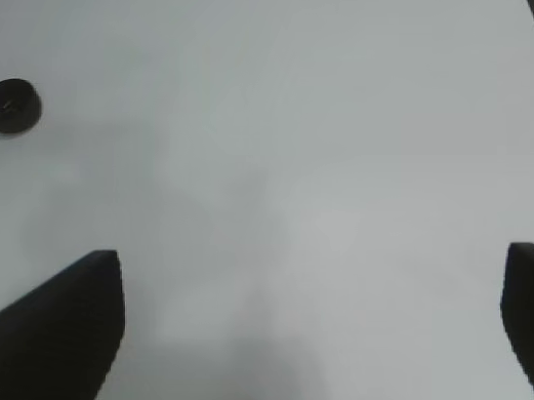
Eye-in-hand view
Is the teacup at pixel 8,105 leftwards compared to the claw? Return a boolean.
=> true
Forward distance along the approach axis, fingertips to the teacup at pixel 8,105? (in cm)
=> 30.4cm
